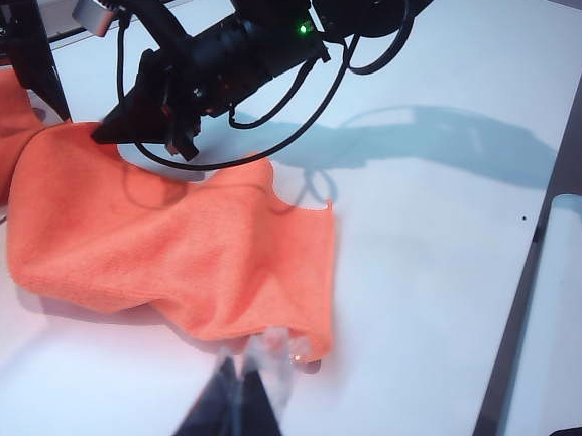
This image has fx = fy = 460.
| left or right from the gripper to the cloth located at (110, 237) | left |
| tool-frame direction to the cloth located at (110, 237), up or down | down |
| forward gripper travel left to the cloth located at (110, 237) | 18cm |
